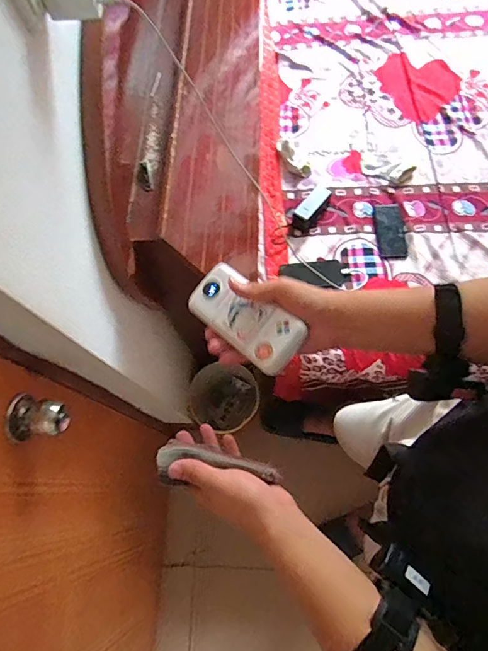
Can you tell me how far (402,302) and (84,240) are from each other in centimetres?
47.3

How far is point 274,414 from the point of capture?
1321mm

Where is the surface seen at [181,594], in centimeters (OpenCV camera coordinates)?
(-19.9, 85.8, 134.3)

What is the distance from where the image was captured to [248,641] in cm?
136.0

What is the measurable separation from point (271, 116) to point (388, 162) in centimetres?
40.2

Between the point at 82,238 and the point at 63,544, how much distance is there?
54.1cm

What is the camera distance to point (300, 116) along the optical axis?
4.247 ft

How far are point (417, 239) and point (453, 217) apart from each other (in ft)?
0.42

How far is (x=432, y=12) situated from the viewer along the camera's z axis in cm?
140.9

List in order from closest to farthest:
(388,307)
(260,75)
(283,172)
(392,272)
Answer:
(388,307) < (392,272) < (283,172) < (260,75)

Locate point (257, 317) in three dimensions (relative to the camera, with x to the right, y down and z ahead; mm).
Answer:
(15, -9, 453)

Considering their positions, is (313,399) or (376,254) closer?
(376,254)

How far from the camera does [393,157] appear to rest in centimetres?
120.4

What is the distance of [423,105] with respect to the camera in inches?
50.57

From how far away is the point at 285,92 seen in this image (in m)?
1.34

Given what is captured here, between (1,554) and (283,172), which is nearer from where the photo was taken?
(1,554)

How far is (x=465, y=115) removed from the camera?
4.144 feet

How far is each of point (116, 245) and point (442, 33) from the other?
4.725 feet

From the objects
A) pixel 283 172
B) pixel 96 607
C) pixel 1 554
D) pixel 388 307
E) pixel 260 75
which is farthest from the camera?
pixel 260 75

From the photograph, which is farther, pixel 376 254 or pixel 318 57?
pixel 318 57

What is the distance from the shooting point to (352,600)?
0.36m

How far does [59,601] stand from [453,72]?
1.76 metres

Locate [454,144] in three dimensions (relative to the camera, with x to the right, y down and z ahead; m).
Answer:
(0.637, -0.550, 1.222)
